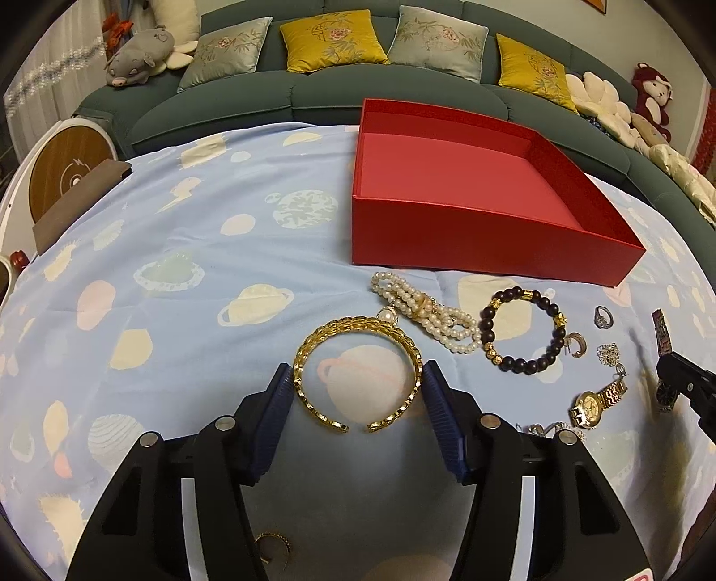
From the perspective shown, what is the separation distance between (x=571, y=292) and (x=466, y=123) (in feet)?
0.818

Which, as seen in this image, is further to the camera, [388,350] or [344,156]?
[344,156]

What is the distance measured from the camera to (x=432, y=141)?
0.299 metres

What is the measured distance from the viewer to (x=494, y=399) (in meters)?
0.123

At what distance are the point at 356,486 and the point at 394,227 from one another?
128 millimetres

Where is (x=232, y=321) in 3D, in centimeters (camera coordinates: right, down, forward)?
(-7.2, 1.2, 14.6)

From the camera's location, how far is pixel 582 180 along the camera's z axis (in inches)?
7.91

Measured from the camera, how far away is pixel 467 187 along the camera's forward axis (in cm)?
23.6

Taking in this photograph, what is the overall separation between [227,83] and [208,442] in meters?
1.158

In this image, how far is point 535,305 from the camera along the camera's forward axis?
0.158m

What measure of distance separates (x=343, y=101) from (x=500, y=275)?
78.1 centimetres

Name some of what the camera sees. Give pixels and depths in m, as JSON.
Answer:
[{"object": "worktop", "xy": [202, 250], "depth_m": 0.180}]

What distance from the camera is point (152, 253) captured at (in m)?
0.177

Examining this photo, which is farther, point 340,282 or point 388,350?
point 340,282

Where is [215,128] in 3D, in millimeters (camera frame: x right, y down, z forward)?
(-480, -575, 706)

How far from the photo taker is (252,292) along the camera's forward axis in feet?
0.518

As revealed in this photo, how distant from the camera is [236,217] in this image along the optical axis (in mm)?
203

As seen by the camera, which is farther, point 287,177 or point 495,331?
point 287,177
